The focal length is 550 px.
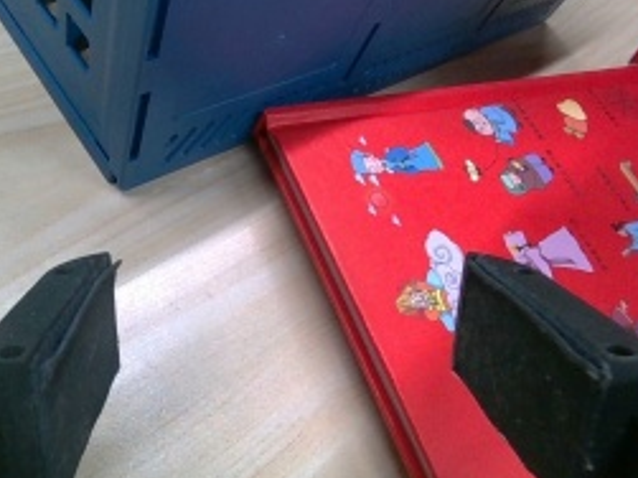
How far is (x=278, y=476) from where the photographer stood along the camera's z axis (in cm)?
13.6

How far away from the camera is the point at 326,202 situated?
0.166 metres

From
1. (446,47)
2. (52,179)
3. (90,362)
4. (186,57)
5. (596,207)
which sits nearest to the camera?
(90,362)

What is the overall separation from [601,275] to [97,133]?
163 mm

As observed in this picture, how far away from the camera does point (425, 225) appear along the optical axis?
0.571 ft

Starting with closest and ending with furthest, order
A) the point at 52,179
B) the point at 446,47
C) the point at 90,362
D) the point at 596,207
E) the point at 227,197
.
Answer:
the point at 90,362
the point at 52,179
the point at 227,197
the point at 596,207
the point at 446,47

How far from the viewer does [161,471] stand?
0.124m

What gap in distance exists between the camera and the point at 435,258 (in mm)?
169

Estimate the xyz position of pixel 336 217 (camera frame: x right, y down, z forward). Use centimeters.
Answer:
(0.5, -0.6, 16.4)

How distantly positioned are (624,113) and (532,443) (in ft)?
0.660

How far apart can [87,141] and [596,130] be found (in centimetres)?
19.0

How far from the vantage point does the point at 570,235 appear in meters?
0.196

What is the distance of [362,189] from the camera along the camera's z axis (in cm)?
17.3

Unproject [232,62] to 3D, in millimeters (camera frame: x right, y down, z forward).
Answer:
(-23, -46, 143)

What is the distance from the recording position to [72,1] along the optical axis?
0.432ft

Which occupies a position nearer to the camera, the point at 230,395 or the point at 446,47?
the point at 230,395

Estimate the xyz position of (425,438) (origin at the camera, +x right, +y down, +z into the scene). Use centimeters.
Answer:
(2.3, 4.4, 12.6)

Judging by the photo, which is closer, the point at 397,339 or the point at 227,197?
the point at 397,339

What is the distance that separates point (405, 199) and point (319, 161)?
0.029 metres

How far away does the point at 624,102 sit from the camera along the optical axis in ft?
0.821

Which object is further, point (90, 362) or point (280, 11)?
point (280, 11)

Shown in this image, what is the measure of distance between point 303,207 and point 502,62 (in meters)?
0.161

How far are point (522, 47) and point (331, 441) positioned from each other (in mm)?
228
